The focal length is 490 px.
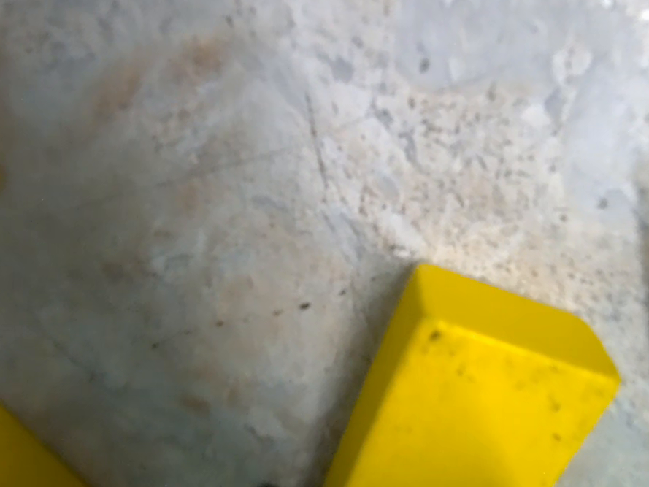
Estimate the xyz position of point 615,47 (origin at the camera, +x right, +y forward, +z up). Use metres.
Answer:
(0.038, 0.058, 0.024)

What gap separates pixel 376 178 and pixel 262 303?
2.7 cm

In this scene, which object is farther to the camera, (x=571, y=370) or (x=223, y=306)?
(x=223, y=306)

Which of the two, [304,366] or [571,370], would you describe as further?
[304,366]

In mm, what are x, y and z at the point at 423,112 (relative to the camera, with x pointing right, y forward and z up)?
(14, 65, 17)

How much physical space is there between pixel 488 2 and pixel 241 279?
0.171 ft

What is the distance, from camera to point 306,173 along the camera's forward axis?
2.81 inches

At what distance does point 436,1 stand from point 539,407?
0.171ft

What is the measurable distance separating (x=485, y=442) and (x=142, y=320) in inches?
2.23

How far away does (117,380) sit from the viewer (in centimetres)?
9.2

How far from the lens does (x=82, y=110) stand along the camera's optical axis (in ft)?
0.235

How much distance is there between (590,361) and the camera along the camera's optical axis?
0.064 m

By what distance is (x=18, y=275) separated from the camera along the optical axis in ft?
0.278

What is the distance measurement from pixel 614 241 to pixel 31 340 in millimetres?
95

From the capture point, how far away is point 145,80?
0.225 ft

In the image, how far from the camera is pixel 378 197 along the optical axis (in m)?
0.071

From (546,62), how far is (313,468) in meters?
0.078

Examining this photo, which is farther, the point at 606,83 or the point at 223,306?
the point at 223,306

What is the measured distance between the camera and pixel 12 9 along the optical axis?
2.64 inches

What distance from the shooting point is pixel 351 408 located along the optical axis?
3.49 inches

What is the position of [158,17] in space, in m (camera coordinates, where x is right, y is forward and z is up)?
(-0.021, 0.065, 0.027)
